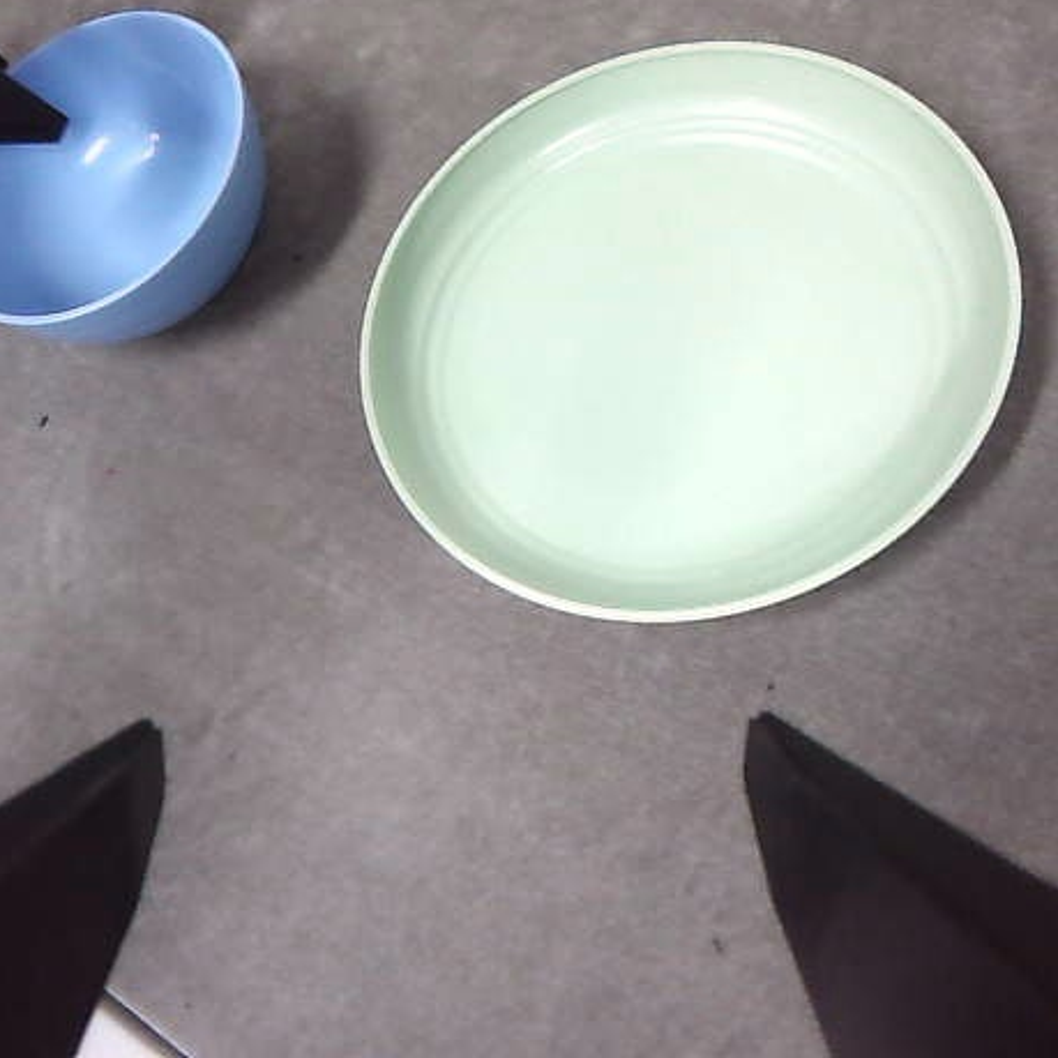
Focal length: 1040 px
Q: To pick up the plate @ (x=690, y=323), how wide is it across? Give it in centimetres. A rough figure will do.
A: Best guess: 20 cm.
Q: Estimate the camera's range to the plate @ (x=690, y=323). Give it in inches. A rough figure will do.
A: About 13 in from the camera.
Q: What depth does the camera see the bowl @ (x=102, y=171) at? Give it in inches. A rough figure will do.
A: Its depth is about 17 in.
